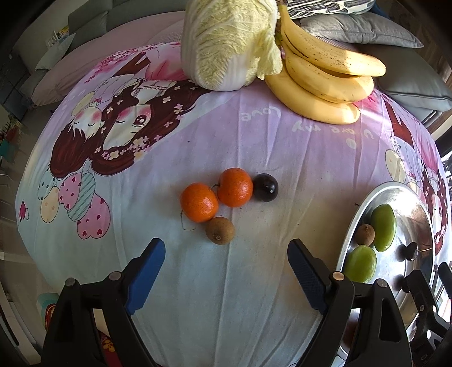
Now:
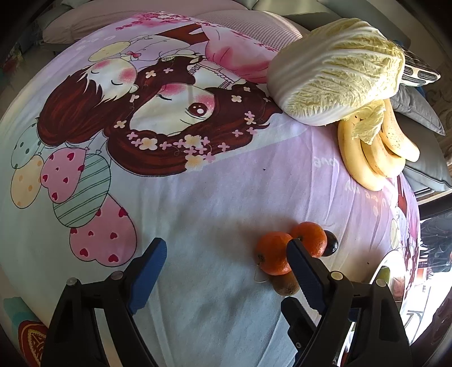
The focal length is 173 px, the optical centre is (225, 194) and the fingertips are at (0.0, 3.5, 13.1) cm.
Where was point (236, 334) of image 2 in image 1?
[185, 286]
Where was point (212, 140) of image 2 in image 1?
[150, 136]
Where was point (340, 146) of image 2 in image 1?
[275, 93]
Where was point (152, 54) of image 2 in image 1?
[108, 94]
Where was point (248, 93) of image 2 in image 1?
[177, 91]
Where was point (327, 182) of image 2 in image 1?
[261, 130]
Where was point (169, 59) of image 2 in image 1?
[119, 94]
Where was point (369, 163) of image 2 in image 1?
[316, 95]
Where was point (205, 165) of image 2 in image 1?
[145, 154]
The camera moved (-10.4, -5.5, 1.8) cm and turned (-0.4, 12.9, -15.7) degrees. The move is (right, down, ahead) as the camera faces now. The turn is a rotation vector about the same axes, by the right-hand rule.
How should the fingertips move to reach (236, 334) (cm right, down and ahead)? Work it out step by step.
In image 1: (185, 286)
Lens distortion: too large to triangulate
Depth ≈ 11.8 cm
Right of the camera ≈ 1.0 cm
Down from the camera ≈ 12.6 cm
Offset = (right, down, depth) − fingertips = (1.0, 12.6, 11.8) − (0.0, 3.5, 13.1) = (1.0, 9.1, -1.3) cm
Between the fingers? no
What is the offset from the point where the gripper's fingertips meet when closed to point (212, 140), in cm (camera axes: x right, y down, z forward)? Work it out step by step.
In image 1: (150, 136)
Lens distortion: too large to triangulate
Depth ≈ 16.1 cm
Right of the camera ≈ -1.3 cm
Down from the camera ≈ -5.2 cm
Offset = (right, down, depth) − fingertips = (-1.3, -5.2, 16.1) − (0.0, 3.5, 13.1) = (-1.3, -8.7, 3.0) cm
Between the fingers? no
